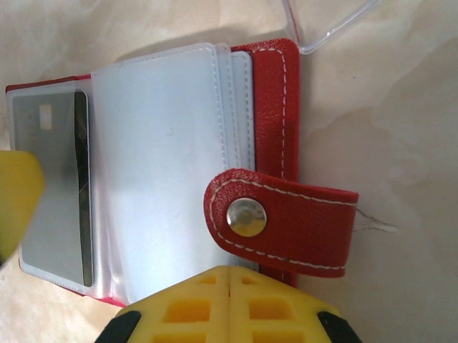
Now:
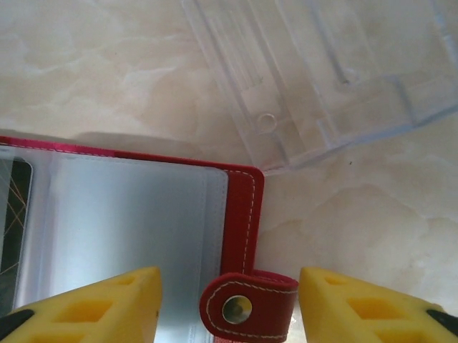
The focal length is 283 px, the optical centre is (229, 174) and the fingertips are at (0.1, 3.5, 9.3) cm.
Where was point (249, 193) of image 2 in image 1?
[279, 76]
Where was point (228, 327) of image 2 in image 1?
[239, 241]
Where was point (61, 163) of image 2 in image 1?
[93, 81]
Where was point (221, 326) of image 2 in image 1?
[230, 238]
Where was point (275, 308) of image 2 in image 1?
[306, 221]
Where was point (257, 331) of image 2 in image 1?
[281, 251]
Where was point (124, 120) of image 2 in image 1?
[153, 32]
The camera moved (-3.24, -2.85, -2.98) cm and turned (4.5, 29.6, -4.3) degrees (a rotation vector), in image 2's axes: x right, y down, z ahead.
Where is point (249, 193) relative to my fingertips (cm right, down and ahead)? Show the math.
In image 1: (279, 76)
Lens distortion: small
Without the rotation = (279, 76) rotated by (-4.5, -29.6, 4.3) degrees = (136, 96)
Disparity in x = 136 - 249 = -113 px
Pixels from centre = 136 - 229 = -93 px
Depth = (focal length × move right - pixels from centre × move ahead) / disparity = (283 × (-3.24) - (-93) × (-2.98)) / (-113) = (-916.92 - 277.14) / (-113) = -1194.06 / (-113) = 10.6 cm
Right of the camera = (x - centre x) × depth / focal length = (249 - 229) × 10.6 / 283 = 0.7 cm
Down from the camera = (y - centre y) × depth / focal length = (193 - 174) × 10.6 / 283 = 0.7 cm
Offset = (right, down, depth) - fingertips = (0.7, 0.7, 10.6) - (0.1, 3.5, 9.3) = (0.6, -2.8, 1.3) cm
Would the fingertips close on that exact spot? no
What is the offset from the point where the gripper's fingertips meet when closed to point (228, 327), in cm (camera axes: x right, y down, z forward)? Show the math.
In image 1: (239, 241)
Lens distortion: small
Without the rotation = (239, 241) rotated by (-4.5, -29.6, 4.3) degrees = (72, 271)
Disparity in x = 72 - 228 = -156 px
Pixels from centre = 72 - 229 = -157 px
Depth = (focal length × move right - pixels from centre × move ahead) / disparity = (283 × (-3.24) - (-157) × (-2.98)) / (-156) = (-916.92 - 467.86) / (-156) = -1384.78 / (-156) = 8.9 cm
Right of the camera = (x - centre x) × depth / focal length = (228 - 229) × 8.9 / 283 = 0.0 cm
Down from the camera = (y - centre y) × depth / focal length = (327 - 174) × 8.9 / 283 = 4.8 cm
Offset = (right, down, depth) - fingertips = (0.0, 4.8, 8.9) - (0.1, 3.5, 9.3) = (-0.1, 1.3, -0.4) cm
Would the fingertips close on that exact spot? yes
